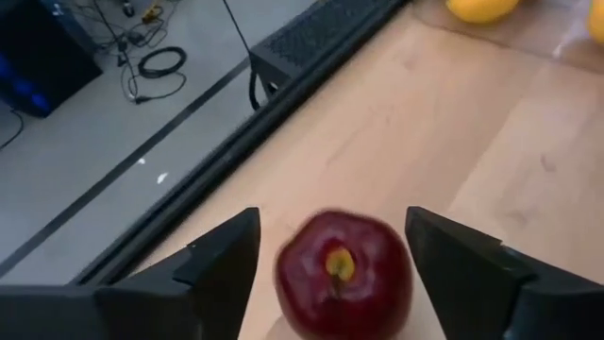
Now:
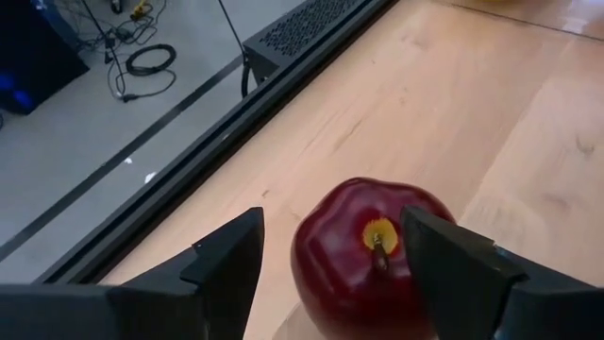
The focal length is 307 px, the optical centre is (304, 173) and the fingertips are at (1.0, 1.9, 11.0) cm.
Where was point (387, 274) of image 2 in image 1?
[343, 294]
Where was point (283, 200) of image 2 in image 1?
[278, 214]
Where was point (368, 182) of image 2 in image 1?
[339, 212]
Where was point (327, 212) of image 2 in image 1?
[303, 238]
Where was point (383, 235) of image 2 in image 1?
[342, 264]
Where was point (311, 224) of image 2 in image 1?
[290, 249]
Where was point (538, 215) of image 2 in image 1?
[501, 228]
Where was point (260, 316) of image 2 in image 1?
[255, 318]
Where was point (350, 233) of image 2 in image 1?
[318, 258]
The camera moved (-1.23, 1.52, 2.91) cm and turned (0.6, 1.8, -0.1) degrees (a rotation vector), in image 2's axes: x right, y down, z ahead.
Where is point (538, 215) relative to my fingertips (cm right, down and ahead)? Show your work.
Match in image 1: (501, 228)
Lens distortion: small
With the camera's turn undone = (501, 228) rotated by (-0.6, -1.8, 0.1) degrees = (488, 231)
Parallax in x = 488 - 538 = -50 px
Pixels from centre = 488 - 304 = 184 px
Depth = (focal length × move right - pixels from centre × move ahead) / parallax = (307 × (-1.23) - 184 × 2.91) / (-50) = (-377.61 - 535.44) / (-50) = -913.05 / (-50) = 18.3 cm
Right of the camera ≈ 14.2 cm
Down from the camera ≈ 2.6 cm
From the fingertips = (right, down, depth) - fingertips = (14.2, 2.6, 18.3) - (1.0, 1.9, 11.0) = (13.2, 0.7, 7.3) cm
Would closing now pinch that exact spot? no
